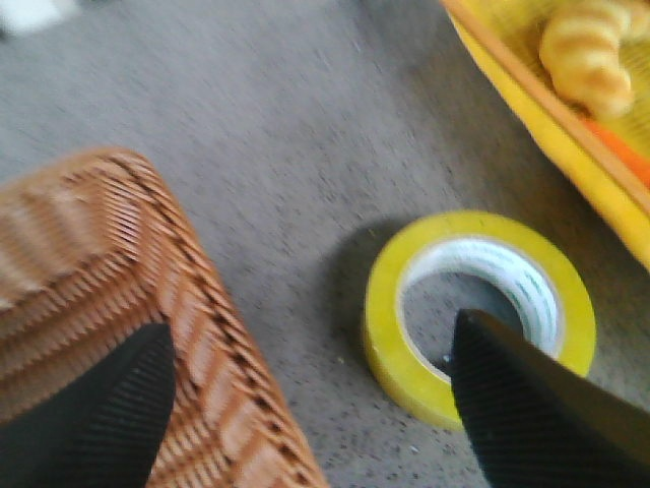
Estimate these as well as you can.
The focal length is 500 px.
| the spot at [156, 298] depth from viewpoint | 295 millimetres |
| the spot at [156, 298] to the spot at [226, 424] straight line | 89 millimetres |
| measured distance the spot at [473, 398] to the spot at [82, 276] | 274 millimetres |
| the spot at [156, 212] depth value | 268 millimetres |
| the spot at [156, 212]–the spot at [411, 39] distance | 258 millimetres |
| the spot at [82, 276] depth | 309 millimetres |
